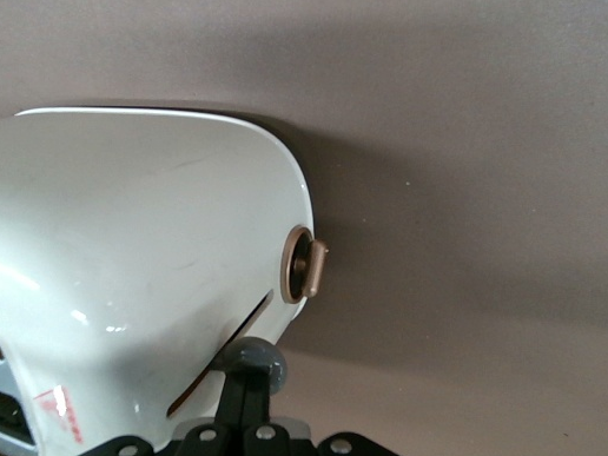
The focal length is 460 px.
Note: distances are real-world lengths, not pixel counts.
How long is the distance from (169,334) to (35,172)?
0.08 m

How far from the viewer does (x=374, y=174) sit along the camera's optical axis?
0.25 metres

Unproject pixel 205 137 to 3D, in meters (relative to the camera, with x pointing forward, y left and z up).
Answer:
(0.217, 0.048, 0.044)

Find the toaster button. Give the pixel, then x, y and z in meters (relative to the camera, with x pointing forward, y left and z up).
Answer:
(256, 365), at (0.155, 0.017, -0.047)

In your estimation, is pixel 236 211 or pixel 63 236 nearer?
pixel 63 236

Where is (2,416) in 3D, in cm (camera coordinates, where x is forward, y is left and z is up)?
(17.5, 12.2, -7.7)

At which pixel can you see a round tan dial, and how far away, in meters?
(304, 266), 0.231 meters

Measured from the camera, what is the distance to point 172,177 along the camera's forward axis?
0.17 metres

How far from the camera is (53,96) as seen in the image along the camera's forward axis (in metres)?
0.30

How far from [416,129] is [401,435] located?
8.14 inches

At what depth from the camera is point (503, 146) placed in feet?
0.73

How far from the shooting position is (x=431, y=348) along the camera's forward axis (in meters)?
0.28

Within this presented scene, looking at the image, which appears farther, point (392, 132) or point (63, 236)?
point (392, 132)

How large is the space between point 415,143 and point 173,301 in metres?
0.15

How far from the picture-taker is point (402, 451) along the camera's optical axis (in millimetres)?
315

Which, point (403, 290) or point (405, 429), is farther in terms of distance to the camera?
point (405, 429)

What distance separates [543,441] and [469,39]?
23.2cm

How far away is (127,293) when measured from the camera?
132mm

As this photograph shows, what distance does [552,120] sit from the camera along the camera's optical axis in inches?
8.28
